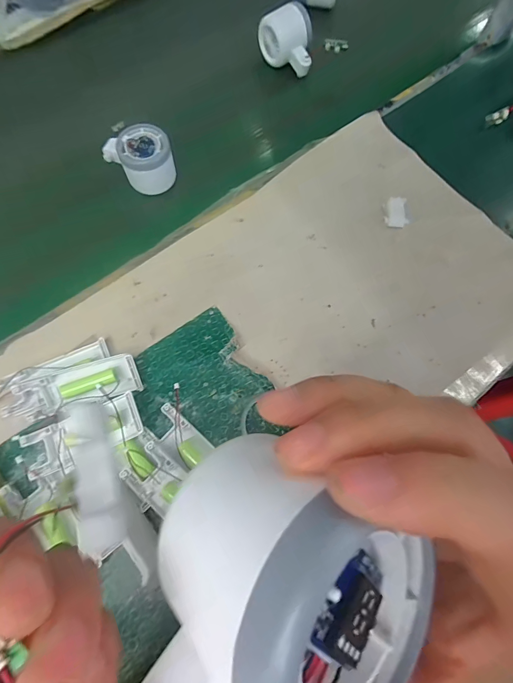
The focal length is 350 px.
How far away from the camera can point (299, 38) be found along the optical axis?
0.48m

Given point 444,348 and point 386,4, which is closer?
point 444,348

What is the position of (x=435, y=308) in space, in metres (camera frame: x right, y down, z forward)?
(0.200, -0.037, 0.388)

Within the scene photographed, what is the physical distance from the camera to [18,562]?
0.238 feet

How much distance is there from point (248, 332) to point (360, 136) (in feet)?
0.97

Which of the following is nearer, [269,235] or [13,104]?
[269,235]

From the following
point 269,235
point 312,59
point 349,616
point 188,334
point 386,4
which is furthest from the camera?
point 386,4

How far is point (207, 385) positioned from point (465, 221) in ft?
1.21

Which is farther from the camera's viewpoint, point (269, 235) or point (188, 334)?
point (269, 235)

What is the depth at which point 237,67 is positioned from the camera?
0.52 meters

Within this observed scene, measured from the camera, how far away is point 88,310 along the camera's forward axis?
1.202 ft

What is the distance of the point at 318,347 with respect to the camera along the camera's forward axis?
0.36 metres

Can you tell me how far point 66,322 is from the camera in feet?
1.19

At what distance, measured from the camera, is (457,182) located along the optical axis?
25.13 inches

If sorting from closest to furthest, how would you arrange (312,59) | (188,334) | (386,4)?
1. (188,334)
2. (312,59)
3. (386,4)

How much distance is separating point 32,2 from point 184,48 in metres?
0.22

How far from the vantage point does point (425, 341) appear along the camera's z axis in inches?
14.67

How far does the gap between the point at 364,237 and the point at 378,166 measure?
0.348ft

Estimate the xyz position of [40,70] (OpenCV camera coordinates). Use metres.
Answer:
(-0.321, -0.404, 0.517)

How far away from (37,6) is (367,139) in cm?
51.4

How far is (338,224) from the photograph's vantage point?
419mm

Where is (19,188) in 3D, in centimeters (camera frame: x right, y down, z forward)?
(-34.0, -22.0, 49.8)

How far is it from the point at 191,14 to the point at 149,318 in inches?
19.87
